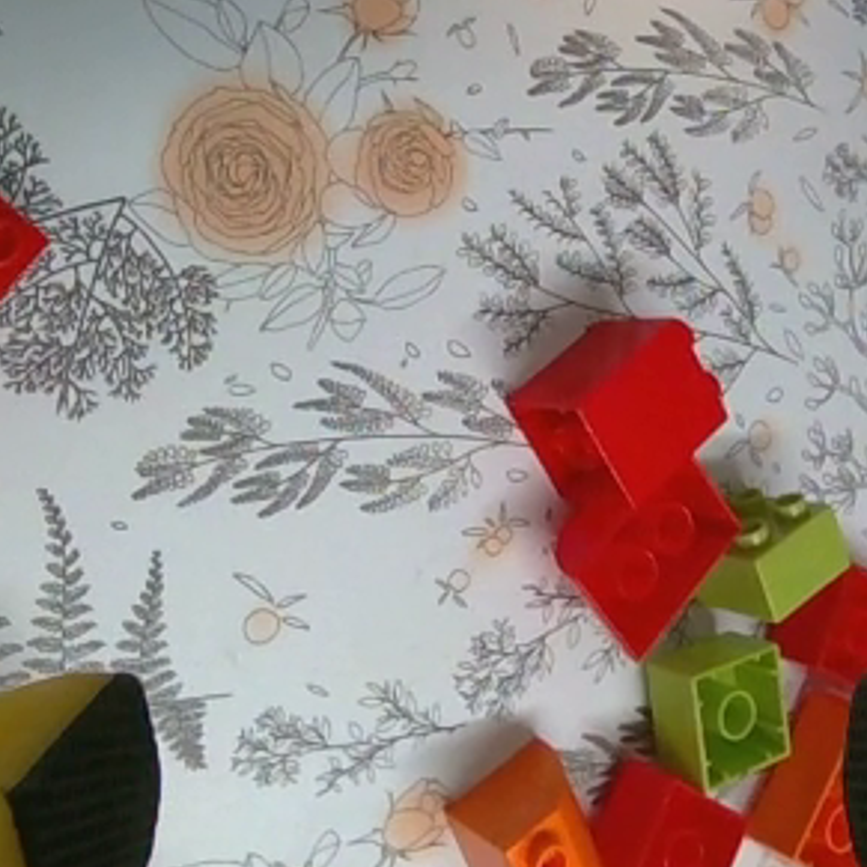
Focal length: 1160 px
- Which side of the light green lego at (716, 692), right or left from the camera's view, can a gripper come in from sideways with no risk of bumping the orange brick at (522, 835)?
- right
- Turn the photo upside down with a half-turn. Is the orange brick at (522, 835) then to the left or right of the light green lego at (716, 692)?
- right
